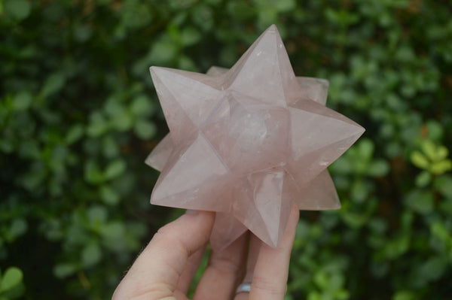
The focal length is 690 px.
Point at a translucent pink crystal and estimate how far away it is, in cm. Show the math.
Position in the image: (248, 142)
Opposite edges: (146, 159), (361, 127)
Size in pixels = sqrt((361 - 146)**2 + (159 - 127)**2) = 217 px
Physical size ~ 10.0 cm
Depth = focal length * physical size / size in pixels = 690 * 10.0 / 217 = 31.8 cm
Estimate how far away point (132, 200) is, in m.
0.452
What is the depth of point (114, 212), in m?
0.433
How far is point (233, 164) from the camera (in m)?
0.312
